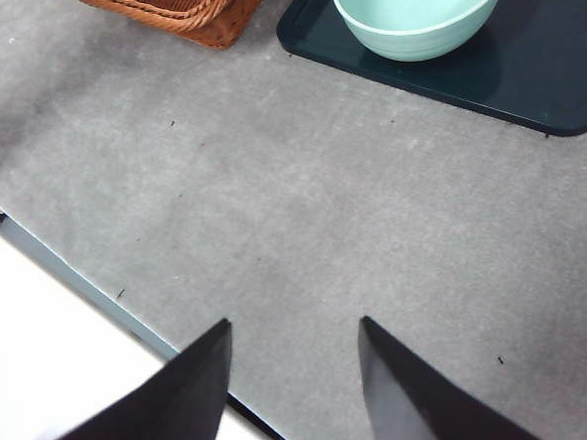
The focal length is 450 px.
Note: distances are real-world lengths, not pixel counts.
[INFO] straight-line distance pixel [577, 186] to pixel [380, 49]: 0.154 m
[INFO] pixel [400, 59] range from camera: 0.315 m
[INFO] sensor-to-pixel [582, 259] distance: 0.263 m
[INFO] pixel [394, 220] camera range: 0.308 m
[INFO] more distant of pixel [93, 139] / pixel [19, 86]: pixel [19, 86]
